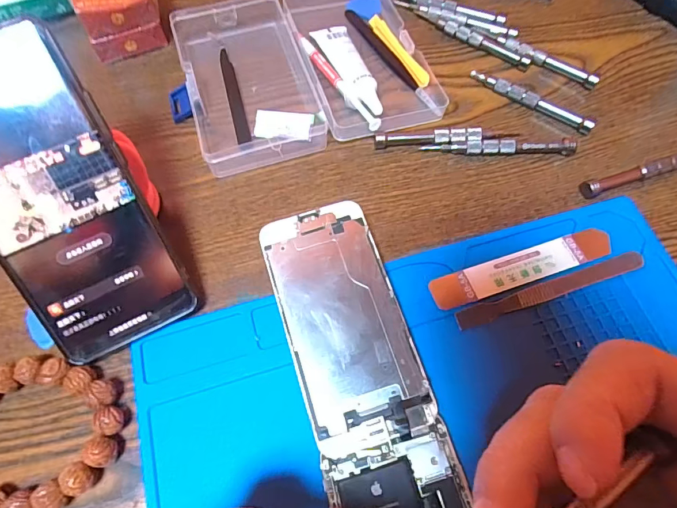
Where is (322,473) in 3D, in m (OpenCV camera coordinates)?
(-0.008, 0.109, 0.213)

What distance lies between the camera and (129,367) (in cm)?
24.2

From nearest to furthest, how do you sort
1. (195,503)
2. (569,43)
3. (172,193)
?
(195,503) < (172,193) < (569,43)

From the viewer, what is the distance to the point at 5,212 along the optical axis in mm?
212

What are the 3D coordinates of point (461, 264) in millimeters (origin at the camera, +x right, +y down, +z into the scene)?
(75, 6, 263)

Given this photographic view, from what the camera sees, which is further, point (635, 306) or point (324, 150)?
point (324, 150)

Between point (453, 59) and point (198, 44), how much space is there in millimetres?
206

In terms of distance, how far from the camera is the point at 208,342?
9.77 inches

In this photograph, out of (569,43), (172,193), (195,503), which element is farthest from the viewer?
(569,43)

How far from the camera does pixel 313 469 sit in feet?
0.704

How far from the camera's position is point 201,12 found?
341mm

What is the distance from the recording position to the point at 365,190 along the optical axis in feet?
0.952

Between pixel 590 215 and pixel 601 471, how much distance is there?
0.705 feet

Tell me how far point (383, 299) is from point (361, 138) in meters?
0.126

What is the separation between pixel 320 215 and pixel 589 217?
0.567 ft

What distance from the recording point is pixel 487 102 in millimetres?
326

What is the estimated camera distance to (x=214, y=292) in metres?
0.261

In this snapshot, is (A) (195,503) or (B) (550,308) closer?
(A) (195,503)

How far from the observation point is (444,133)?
0.298 m

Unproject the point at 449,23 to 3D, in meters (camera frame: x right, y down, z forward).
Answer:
(0.090, -0.186, 0.348)

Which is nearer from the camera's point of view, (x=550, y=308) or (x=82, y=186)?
(x=82, y=186)

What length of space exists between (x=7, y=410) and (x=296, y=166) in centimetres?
22.0

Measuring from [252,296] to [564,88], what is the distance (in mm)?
279
